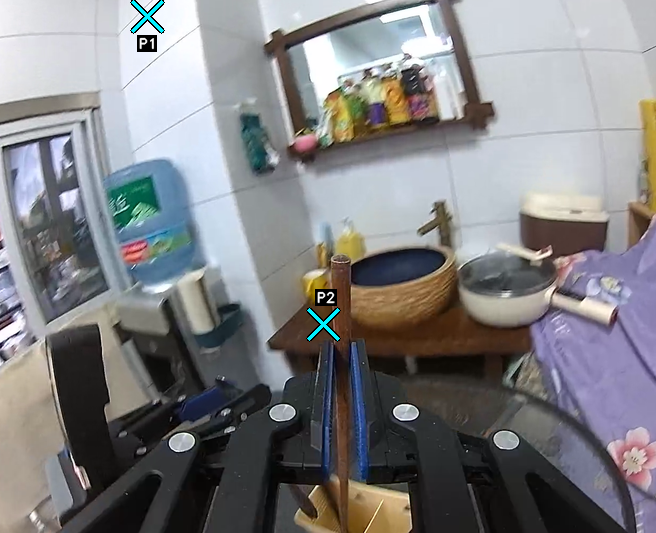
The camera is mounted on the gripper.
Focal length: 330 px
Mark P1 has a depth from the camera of 86.1 cm.
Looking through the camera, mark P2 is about 107.0 cm away.
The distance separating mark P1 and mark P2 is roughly 139.7 cm.
